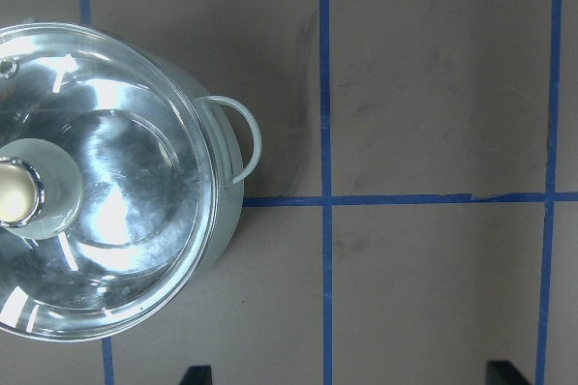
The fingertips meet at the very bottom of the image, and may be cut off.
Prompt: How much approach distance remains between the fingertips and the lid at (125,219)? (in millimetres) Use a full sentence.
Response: The along-axis distance from the fingertips to the lid at (125,219) works out to 235 millimetres.

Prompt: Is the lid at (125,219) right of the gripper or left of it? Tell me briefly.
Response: The lid at (125,219) is positioned to the gripper's left.

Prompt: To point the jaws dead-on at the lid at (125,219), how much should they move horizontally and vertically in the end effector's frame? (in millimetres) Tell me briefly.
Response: You'd move 176 millimetres left and 27 millimetres up.

